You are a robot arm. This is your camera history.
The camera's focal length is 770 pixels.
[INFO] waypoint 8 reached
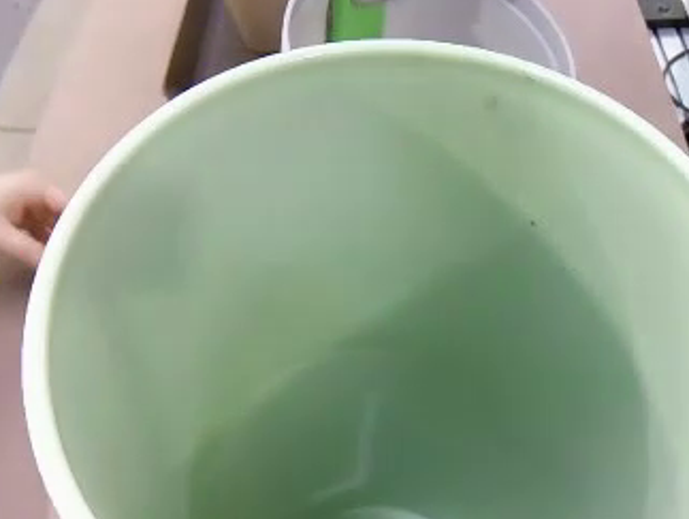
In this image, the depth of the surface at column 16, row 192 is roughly 22.9 inches.
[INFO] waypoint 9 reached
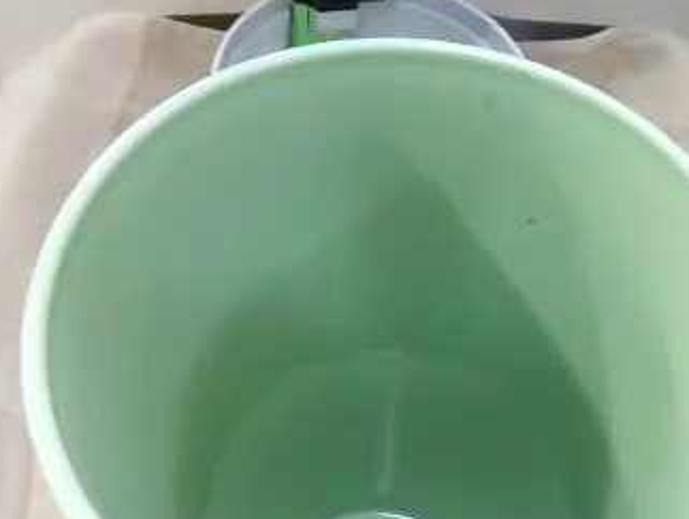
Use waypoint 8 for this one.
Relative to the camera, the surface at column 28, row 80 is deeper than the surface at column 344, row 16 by 76.4 inches.
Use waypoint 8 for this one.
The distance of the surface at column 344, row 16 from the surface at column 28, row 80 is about 87.7 inches.
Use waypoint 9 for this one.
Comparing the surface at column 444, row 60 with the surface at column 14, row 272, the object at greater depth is the surface at column 14, row 272.
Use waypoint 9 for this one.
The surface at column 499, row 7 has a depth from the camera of 15.5 inches.
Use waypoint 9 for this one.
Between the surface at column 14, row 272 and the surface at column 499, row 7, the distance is 10.8 inches.
